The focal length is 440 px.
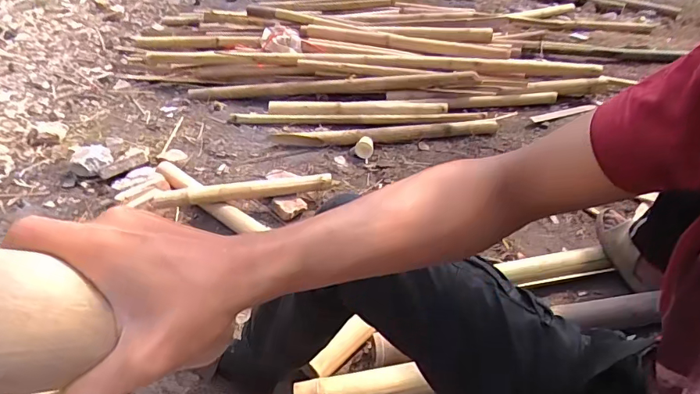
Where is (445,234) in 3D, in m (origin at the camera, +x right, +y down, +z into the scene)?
(0.075, 0.030, 0.348)

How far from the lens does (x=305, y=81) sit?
7.120 feet

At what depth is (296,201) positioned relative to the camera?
1.407 meters

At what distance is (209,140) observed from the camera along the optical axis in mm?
1814

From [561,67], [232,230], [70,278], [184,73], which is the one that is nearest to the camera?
[70,278]

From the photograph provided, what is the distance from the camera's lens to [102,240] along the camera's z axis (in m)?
0.233

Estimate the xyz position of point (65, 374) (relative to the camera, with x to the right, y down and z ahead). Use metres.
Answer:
(-0.144, 0.090, 0.221)

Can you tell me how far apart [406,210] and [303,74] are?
1969mm

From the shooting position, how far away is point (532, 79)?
7.811 feet

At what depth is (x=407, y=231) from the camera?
0.332 metres

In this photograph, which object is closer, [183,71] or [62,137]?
[62,137]

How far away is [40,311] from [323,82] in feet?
6.738

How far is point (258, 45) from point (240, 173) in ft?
3.524

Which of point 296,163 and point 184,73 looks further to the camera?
point 184,73

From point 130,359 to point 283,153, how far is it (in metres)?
1.537

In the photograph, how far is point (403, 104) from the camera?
2058 mm

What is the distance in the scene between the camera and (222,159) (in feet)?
5.523

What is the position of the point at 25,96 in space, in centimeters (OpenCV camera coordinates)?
(-152.5, -47.2, 204.5)

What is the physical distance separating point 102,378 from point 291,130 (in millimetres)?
1691

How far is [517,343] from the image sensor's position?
0.541 m

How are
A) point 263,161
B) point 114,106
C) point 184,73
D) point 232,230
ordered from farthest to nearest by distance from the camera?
point 184,73 → point 114,106 → point 263,161 → point 232,230

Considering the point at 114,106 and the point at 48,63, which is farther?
the point at 48,63

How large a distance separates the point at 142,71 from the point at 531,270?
2073 mm
